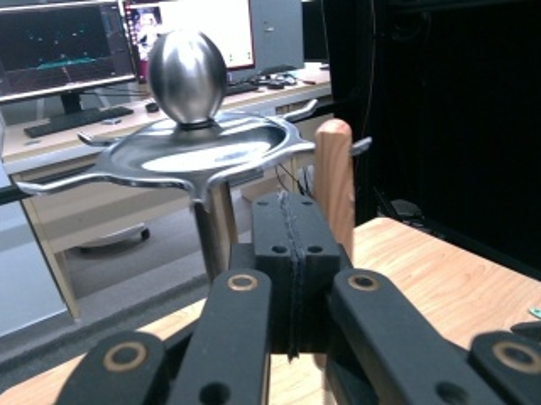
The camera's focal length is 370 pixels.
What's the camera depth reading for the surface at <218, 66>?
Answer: 137 millimeters
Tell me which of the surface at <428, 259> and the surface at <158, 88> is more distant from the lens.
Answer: The surface at <428, 259>
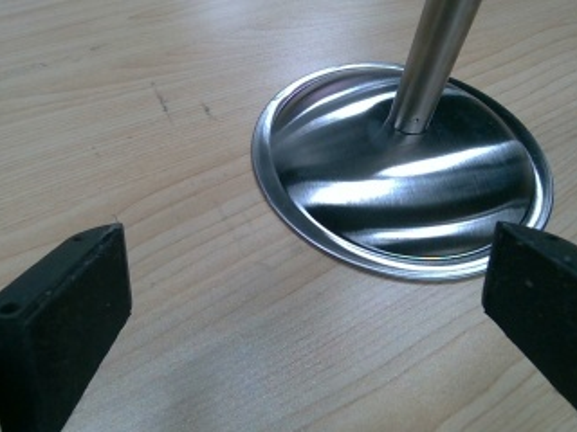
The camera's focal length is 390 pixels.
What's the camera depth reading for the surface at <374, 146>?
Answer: 194 millimeters
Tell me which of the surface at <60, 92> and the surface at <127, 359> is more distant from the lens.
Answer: The surface at <60, 92>
